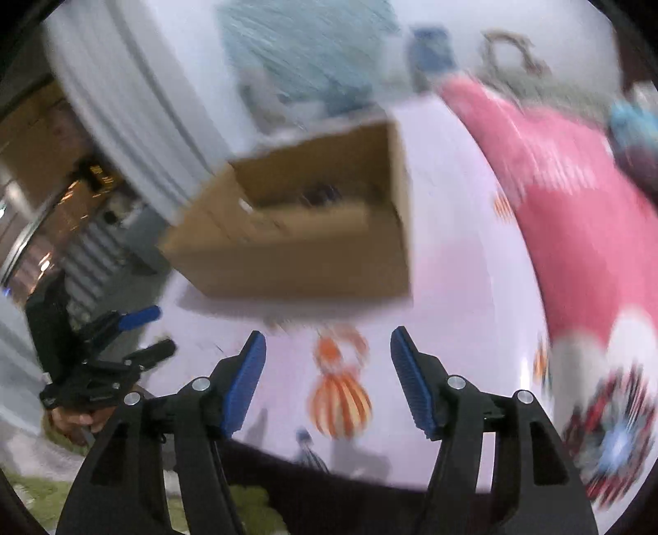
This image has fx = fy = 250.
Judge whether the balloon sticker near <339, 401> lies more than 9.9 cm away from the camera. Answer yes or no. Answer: Yes.
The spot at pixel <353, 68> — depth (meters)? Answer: 1.405 m.
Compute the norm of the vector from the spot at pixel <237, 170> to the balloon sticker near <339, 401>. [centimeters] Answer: 39.3 cm.
